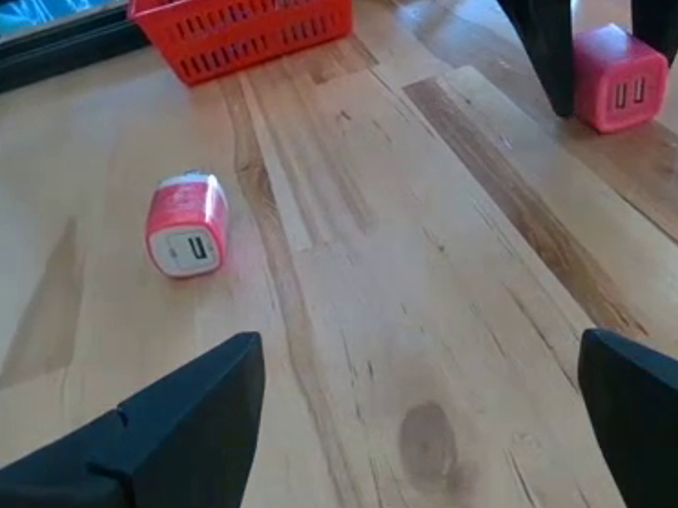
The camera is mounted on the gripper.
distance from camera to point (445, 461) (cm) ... 16.7
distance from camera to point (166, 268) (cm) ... 25.3
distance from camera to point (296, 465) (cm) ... 17.9
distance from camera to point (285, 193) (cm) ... 28.9
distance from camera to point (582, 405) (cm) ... 16.9
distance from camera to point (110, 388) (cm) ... 22.2
